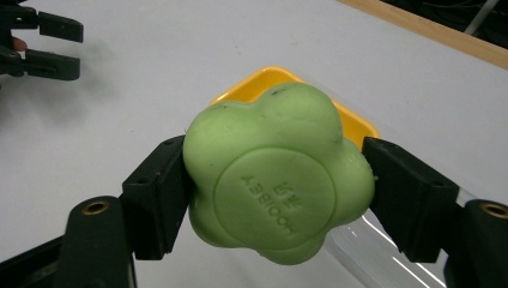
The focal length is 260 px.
Grasp planning: width of the lobed green soap bar? A rough figure will do. Write numbers in words.
=> Two inches.
Okay, the yellow box versus the lobed green soap bar: which one's closer to the camera?
=> The lobed green soap bar.
